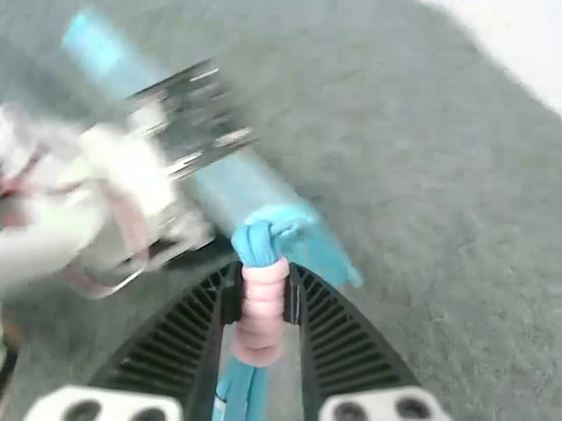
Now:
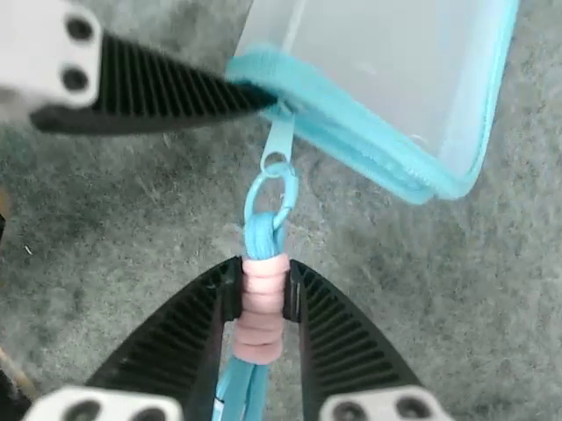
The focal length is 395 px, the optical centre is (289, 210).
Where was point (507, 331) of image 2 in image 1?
[418, 367]
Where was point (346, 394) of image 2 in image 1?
on the gripper
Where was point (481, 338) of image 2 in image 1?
hidden
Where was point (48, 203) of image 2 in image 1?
[50, 336]
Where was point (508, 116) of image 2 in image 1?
[370, 212]
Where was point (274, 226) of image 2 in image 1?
moved
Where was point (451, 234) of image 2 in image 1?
[355, 300]
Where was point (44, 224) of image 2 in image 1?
[46, 353]
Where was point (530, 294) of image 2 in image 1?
[427, 334]
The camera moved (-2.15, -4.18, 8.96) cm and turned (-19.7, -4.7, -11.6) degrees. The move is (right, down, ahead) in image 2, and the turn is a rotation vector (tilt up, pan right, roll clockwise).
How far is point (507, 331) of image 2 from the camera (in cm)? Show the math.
Match in image 1: (418, 367)
Lens distortion: small
Without the rotation = (418, 367) rotated by (19.7, 4.7, 11.6) degrees = (423, 251)
Parallax in x = 423 - 507 = -84 px
Pixels from centre = 423 - 289 = 134 px
Depth = (focal length × move right - pixels from centre × move ahead) / parallax = (395 × (-2.15) - 134 × 8.96) / (-84) = (-849.25 - 1200.64) / (-84) = -2049.89 / (-84) = 24.4 cm
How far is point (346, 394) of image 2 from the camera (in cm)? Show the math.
Match in image 1: it moves with the camera, so can't triangulate
Depth by eye ≈ 7.9 cm
